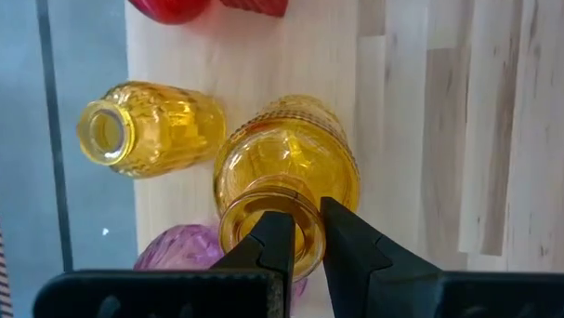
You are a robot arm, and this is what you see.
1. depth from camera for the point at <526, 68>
31.0 centimeters
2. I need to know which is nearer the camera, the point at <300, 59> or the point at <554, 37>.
the point at <300, 59>
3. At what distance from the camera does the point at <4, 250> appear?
177.6 centimeters
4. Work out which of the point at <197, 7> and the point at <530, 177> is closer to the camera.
the point at <197, 7>
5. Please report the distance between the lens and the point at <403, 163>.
35.2 centimeters
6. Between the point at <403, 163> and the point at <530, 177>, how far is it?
12.9 centimeters
